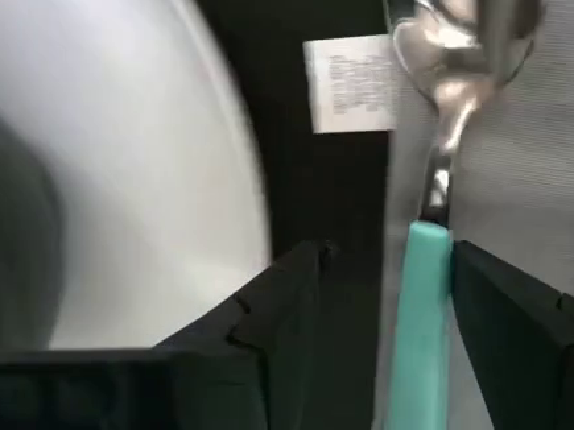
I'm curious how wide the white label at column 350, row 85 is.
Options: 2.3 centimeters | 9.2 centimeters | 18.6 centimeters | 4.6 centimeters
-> 2.3 centimeters
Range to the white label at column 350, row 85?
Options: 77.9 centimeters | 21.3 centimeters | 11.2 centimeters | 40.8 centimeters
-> 11.2 centimeters
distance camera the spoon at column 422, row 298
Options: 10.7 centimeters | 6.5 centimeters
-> 10.7 centimeters
